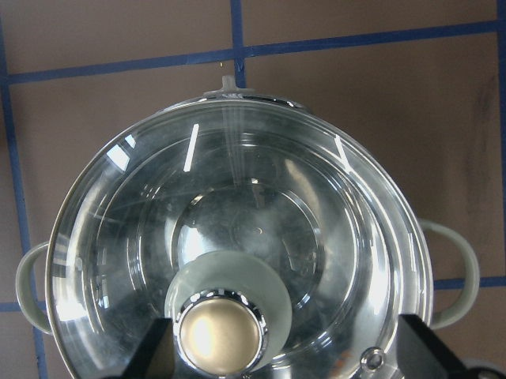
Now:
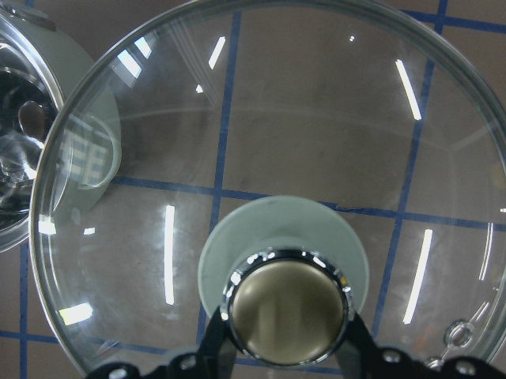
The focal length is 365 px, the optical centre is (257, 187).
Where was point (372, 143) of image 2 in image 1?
out of view
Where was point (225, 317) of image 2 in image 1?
moved
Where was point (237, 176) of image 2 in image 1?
out of view
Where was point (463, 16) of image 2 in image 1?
out of view
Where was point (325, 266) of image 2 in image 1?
moved
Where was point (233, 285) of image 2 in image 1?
moved
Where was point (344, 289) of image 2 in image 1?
moved
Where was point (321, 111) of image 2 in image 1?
out of view
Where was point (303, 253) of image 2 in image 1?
moved
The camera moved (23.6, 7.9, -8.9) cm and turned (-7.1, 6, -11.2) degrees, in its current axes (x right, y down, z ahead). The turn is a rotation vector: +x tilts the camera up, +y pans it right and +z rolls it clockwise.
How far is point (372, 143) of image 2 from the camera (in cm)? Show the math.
In image 1: out of view, so can't triangulate
Depth ~ 44.9 cm
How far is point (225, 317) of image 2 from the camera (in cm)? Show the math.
In image 1: it moved, so can't triangulate
Depth ~ 13.1 cm
